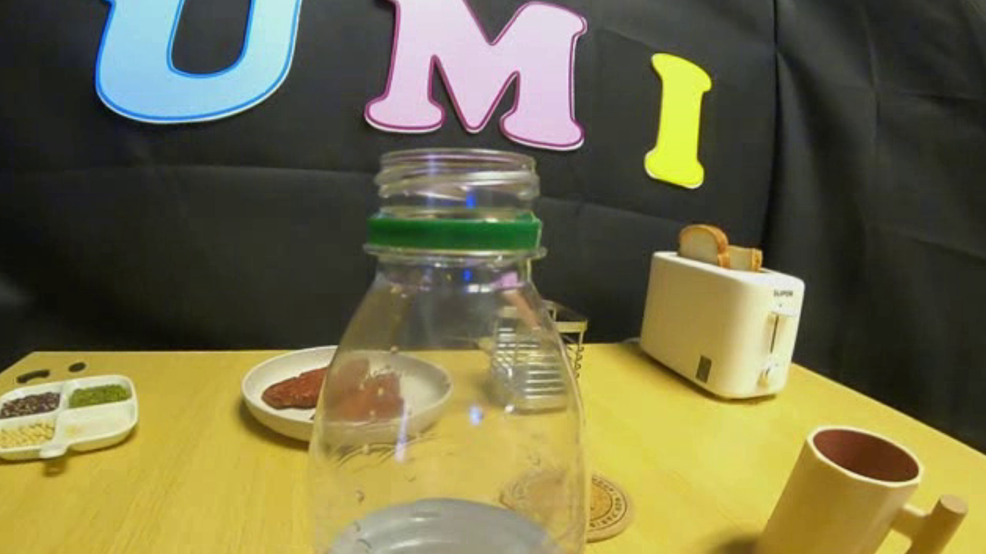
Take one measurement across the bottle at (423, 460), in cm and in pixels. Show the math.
True span ≈ 5.4 cm
Opposite edges: (308, 472), (581, 444)
Apparent span = sqrt((581 - 308)^2 + (472 - 444)^2) = 274 px
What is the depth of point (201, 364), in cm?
54.6
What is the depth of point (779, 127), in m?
0.973
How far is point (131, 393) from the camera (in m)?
0.405
